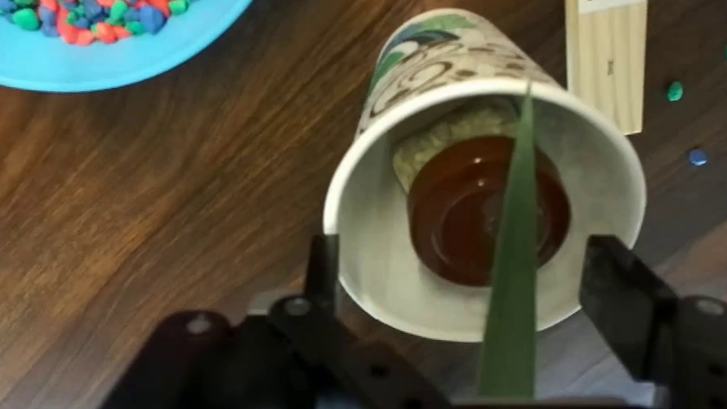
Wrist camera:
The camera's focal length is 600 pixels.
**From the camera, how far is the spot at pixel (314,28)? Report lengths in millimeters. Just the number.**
249

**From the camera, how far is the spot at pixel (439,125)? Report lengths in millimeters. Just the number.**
169

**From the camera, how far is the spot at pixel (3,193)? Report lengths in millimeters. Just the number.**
297

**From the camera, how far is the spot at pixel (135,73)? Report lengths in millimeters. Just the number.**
193

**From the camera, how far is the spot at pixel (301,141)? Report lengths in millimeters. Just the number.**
279

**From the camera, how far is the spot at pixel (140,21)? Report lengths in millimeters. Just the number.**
198

